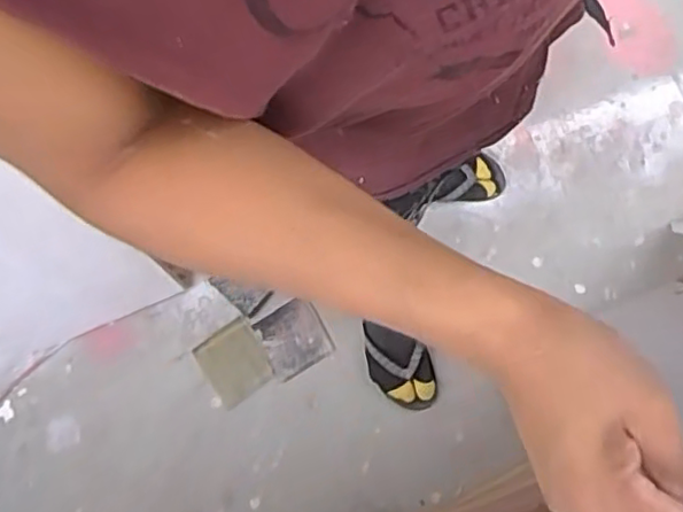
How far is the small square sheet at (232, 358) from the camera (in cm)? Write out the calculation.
Endpoints: (215, 332), (254, 393)
Physical size ≈ 13.6 cm
Size in pixels = √((254 - 215)² + (393 - 332)²) = 72 px
Focal length ≈ 720 px
Depth = focal length × physical size / size in pixels = 720 × 13.6 / 72 = 136.0 cm
